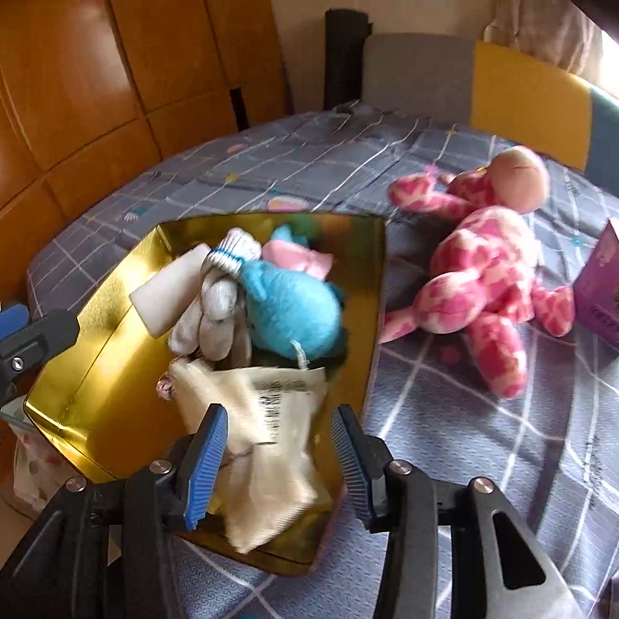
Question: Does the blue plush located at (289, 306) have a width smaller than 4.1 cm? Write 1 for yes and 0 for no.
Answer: 0

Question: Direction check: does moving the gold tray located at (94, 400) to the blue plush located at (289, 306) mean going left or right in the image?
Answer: right

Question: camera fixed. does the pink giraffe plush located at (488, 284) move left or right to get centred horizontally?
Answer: left

